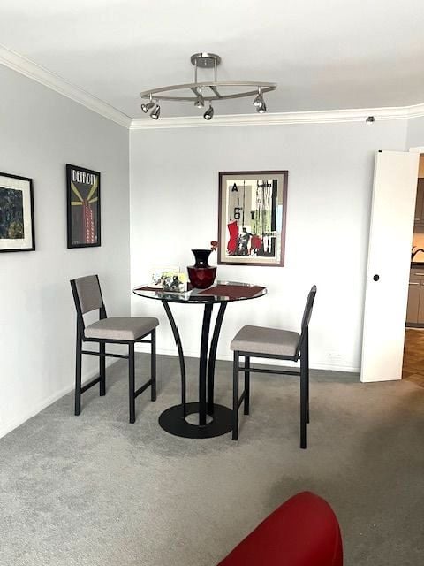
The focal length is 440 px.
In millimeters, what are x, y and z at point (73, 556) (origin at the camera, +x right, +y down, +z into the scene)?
(-566, 1119, 1786)

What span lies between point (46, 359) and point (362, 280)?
9.19 ft

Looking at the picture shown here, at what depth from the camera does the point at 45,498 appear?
2148 millimetres

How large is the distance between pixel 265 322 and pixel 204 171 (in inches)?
62.6

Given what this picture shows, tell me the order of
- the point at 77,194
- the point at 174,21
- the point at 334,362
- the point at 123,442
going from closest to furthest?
the point at 174,21, the point at 123,442, the point at 77,194, the point at 334,362

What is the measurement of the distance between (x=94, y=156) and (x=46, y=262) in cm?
111

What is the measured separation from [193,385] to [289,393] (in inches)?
31.4

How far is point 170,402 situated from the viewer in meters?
3.33

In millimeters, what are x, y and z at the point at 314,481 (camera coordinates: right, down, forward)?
(544, 1057, 2326)

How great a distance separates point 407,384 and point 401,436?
110cm

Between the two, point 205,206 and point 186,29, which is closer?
point 186,29

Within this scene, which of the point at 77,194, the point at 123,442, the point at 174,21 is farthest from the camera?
the point at 77,194

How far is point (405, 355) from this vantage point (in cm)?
481

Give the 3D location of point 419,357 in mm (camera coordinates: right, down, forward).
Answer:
(2235, 805, 4711)

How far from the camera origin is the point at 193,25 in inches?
90.1

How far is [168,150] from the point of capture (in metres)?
4.31

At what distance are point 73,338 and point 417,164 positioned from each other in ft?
10.4

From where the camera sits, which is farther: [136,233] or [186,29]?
[136,233]

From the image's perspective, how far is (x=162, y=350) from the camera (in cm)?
457

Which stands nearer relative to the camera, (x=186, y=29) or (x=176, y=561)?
(x=176, y=561)

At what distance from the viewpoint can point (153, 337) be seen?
325 centimetres

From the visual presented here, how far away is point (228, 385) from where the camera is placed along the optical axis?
373cm

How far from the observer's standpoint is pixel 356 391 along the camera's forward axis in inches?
143
